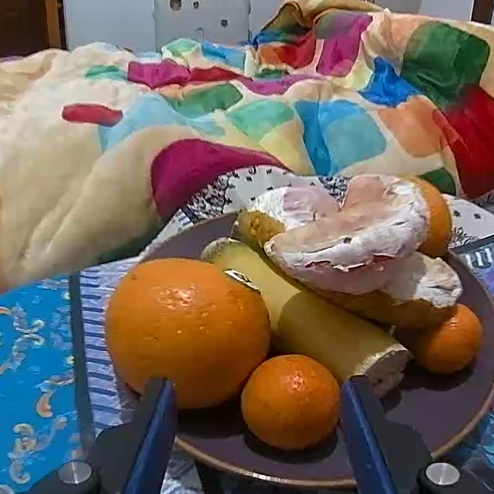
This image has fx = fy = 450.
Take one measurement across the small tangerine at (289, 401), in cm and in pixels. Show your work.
Real size: about 3.6 cm
Endpoints: (289, 354), (289, 451)
Apparent size = 451 - 354 = 97 px
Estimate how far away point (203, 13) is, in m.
1.437
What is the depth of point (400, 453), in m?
0.084
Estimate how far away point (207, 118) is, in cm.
55.5
